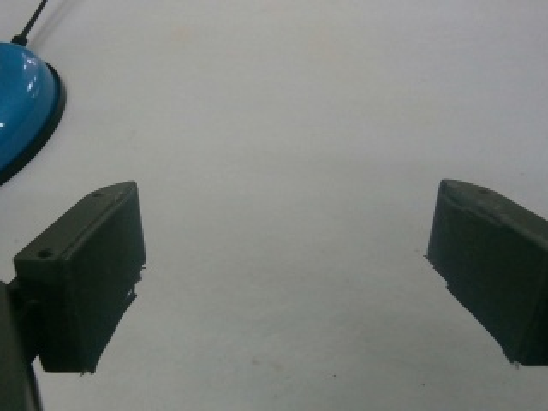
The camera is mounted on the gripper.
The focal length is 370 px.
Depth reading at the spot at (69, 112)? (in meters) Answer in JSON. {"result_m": 0.233}
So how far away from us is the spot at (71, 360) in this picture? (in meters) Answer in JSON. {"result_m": 0.068}
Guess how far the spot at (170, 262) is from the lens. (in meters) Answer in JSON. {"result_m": 0.161}
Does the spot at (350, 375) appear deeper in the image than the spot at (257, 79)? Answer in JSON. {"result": false}
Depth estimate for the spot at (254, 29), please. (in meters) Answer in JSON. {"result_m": 0.255}
